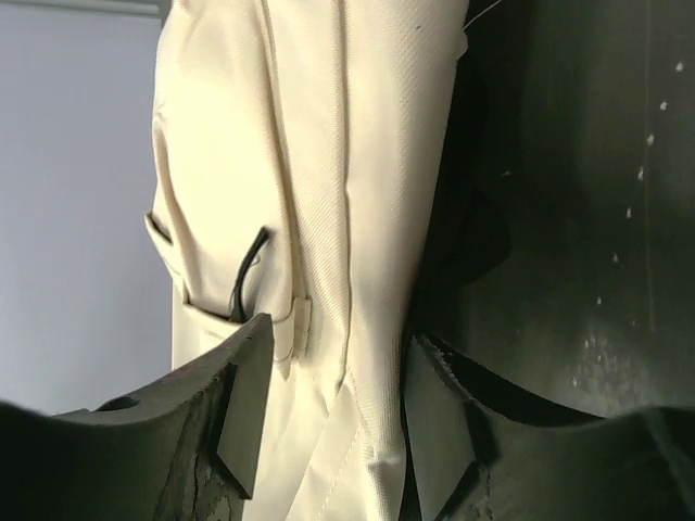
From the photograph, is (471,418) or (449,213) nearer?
(471,418)

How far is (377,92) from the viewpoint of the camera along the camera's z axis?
0.383ft

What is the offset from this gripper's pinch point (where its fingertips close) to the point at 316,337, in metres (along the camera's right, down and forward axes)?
(-0.009, 0.010, 0.027)

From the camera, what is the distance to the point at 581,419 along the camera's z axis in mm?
67

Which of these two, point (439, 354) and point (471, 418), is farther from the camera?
point (439, 354)

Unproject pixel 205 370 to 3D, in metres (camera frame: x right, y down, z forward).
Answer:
(-0.031, 0.023, 0.092)

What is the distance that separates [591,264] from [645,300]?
1.8 cm

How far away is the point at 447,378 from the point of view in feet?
0.292

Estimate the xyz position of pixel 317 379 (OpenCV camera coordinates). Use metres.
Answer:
(-0.013, 0.050, 0.183)

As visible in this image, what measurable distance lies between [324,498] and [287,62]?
177 millimetres

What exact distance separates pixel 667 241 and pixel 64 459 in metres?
0.133

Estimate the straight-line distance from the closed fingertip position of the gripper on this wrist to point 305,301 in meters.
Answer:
0.031

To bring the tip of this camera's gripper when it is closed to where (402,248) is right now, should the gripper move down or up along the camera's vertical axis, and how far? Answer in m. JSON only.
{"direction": "up", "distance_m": 0.025}

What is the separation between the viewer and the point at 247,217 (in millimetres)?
189

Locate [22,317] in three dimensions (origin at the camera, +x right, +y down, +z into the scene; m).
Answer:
(-0.507, 0.083, 0.656)

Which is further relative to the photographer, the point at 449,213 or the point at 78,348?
the point at 78,348

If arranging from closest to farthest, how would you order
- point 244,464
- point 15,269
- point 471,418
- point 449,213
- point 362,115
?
point 471,418 < point 244,464 < point 362,115 < point 449,213 < point 15,269

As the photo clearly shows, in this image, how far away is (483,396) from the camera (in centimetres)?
7.9

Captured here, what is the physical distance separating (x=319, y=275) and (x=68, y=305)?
0.691 metres

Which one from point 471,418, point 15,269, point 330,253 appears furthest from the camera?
point 15,269

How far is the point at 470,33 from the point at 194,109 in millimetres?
127

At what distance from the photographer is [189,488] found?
6.6cm

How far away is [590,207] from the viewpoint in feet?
0.415

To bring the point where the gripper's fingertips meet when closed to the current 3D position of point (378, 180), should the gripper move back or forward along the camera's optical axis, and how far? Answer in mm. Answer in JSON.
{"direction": "back", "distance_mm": 25}

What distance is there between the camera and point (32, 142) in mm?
650

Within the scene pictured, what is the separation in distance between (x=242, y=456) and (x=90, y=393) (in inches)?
29.43

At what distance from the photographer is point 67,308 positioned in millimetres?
683
